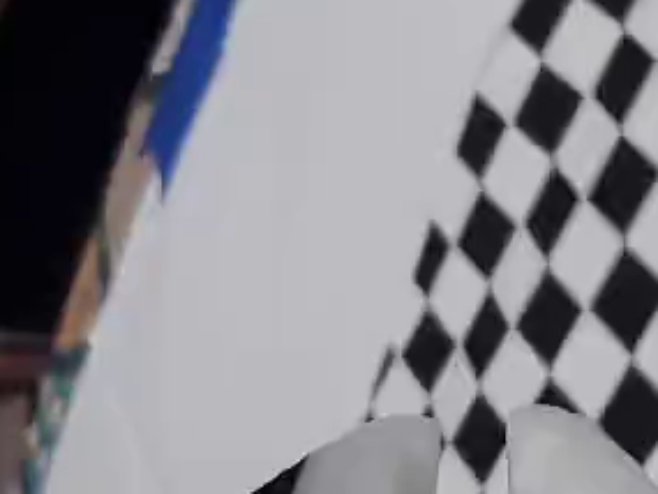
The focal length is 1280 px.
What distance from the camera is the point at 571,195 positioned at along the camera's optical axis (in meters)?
0.305

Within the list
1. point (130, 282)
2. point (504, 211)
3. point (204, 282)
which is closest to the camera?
point (504, 211)

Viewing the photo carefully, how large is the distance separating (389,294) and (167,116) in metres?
0.196

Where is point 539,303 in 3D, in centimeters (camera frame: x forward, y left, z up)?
(31.1, -5.2, -1.4)

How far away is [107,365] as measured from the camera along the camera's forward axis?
564 millimetres

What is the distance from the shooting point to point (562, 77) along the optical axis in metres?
0.312

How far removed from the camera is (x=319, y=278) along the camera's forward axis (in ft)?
1.330

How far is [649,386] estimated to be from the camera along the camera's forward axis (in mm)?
274

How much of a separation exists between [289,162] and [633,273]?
0.567ft

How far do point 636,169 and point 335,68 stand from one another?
149mm

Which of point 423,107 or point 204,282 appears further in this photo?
point 204,282

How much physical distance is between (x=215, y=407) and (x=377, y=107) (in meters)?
0.137

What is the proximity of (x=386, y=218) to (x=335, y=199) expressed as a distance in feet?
0.103

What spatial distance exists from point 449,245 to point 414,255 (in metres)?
0.017

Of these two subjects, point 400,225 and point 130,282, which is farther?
point 130,282

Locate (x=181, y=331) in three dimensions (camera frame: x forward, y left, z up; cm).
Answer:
(49.5, 5.8, -3.3)

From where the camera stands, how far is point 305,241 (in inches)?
16.37

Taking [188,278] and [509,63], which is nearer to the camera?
[509,63]

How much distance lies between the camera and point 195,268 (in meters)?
0.489

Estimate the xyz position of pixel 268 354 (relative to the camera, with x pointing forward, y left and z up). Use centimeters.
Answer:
(43.0, 2.0, -3.6)

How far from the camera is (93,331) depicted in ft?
1.908

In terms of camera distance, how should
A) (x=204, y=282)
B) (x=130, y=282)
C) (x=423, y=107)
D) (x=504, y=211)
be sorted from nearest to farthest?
1. (x=504, y=211)
2. (x=423, y=107)
3. (x=204, y=282)
4. (x=130, y=282)

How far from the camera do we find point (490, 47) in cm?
34.1
